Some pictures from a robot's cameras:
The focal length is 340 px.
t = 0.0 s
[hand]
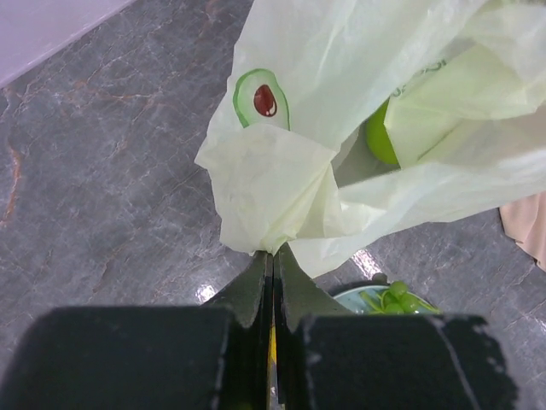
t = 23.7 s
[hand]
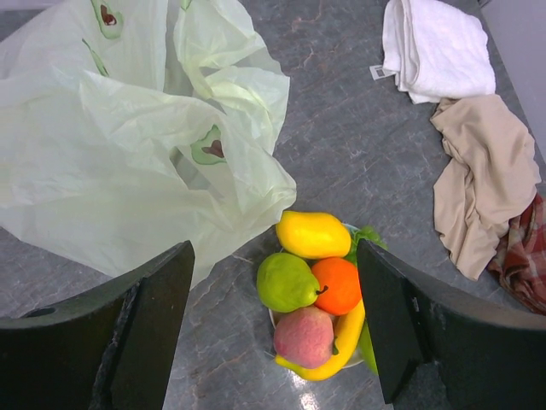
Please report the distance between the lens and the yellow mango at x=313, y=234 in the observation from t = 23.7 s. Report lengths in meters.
0.44m
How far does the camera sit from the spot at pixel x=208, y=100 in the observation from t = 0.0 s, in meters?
0.37m
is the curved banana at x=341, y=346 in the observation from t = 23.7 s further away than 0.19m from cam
yes
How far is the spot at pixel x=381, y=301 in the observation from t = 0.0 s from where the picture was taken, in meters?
0.36m
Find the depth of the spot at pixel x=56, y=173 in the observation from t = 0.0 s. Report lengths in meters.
0.35m
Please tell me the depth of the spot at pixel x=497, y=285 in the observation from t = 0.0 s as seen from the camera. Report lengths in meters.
0.40m
